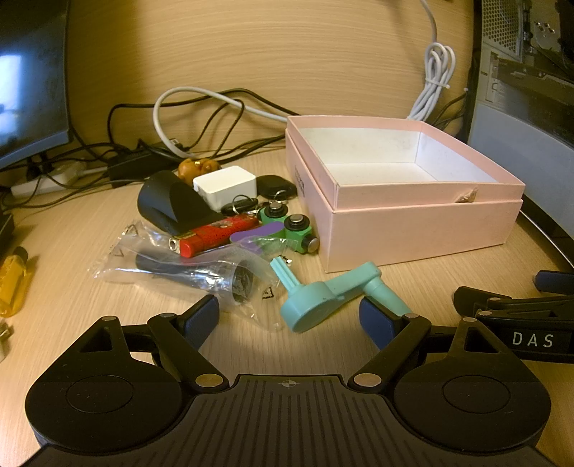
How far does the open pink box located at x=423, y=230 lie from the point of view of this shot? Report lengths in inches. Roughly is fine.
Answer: 7 inches.
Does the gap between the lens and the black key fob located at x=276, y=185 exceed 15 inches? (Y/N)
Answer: N.
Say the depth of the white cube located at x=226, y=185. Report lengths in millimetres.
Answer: 244 millimetres.
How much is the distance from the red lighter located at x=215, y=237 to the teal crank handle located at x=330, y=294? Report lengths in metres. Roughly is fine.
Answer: 0.09 metres.
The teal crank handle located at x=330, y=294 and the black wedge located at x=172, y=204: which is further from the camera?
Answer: The black wedge.
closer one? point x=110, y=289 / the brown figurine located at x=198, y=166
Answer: Point x=110, y=289.
